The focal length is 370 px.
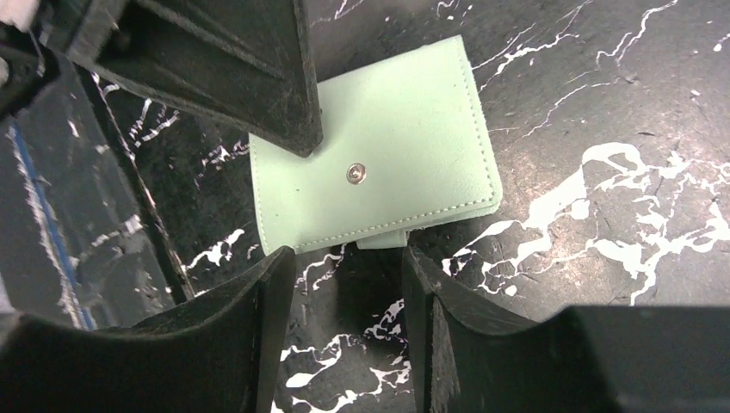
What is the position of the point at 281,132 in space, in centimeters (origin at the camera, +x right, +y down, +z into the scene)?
(-3.1, -2.8, 13.7)

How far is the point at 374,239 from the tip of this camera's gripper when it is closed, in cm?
1.5

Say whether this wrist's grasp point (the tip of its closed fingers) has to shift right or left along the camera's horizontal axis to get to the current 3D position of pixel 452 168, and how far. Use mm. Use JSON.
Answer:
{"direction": "right", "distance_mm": 39}

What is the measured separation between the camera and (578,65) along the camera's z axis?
15.2cm

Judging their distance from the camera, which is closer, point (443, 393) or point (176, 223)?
point (443, 393)

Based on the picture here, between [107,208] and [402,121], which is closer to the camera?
[402,121]

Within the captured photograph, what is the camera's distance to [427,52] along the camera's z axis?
0.486 ft

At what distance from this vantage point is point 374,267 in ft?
0.574

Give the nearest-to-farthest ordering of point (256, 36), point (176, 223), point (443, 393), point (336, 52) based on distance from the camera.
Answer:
point (443, 393) < point (256, 36) < point (336, 52) < point (176, 223)

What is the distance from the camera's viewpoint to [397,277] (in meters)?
0.172

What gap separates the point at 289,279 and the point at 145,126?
5.88 inches

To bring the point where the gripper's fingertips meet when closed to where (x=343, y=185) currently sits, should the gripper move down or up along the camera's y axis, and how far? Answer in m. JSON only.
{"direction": "up", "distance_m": 0.028}

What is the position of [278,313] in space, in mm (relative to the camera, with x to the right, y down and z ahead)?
(-27, 32, 116)

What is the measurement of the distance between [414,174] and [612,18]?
0.342 feet

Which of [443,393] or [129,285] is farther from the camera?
[129,285]

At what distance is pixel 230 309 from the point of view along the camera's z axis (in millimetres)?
82

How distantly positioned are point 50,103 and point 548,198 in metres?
0.302

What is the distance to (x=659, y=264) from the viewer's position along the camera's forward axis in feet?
0.469

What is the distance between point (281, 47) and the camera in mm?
115

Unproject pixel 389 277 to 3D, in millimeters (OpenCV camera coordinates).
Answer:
(11, 31, 173)

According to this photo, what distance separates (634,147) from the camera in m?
0.146

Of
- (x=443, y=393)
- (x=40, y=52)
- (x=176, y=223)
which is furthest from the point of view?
(x=40, y=52)

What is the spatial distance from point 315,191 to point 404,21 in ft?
0.297

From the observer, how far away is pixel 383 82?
0.503 ft

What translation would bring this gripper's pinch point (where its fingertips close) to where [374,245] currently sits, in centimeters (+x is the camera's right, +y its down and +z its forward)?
(1.2, -0.3, 1.0)

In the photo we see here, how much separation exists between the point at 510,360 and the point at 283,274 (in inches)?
3.49

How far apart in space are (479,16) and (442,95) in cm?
5.2
